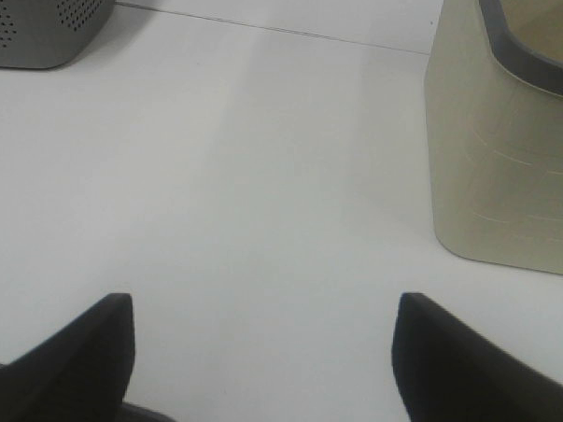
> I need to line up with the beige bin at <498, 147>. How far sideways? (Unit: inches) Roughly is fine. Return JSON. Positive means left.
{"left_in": -5}
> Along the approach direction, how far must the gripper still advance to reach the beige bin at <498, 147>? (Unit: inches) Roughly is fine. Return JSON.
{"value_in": 6}
